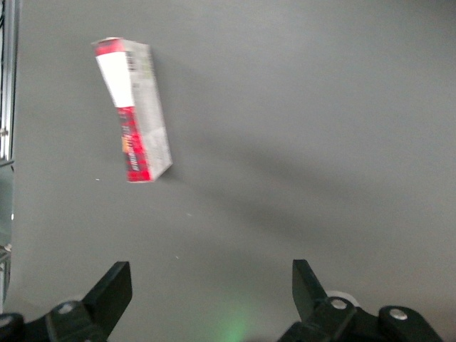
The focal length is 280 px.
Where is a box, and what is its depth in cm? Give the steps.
Pixel: (124, 60)
Edges: (119, 38), (153, 180)
Size in pixels = √((153 - 119)² + (180 - 38)²) = 146 px
Actual size ≈ 21.2 cm
Distance from the camera = focal length × actual size / size in pixels = 280 × 21.2 / 146 = 40.7 cm
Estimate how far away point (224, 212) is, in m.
0.56
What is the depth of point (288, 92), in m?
0.47
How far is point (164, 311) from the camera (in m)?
0.67
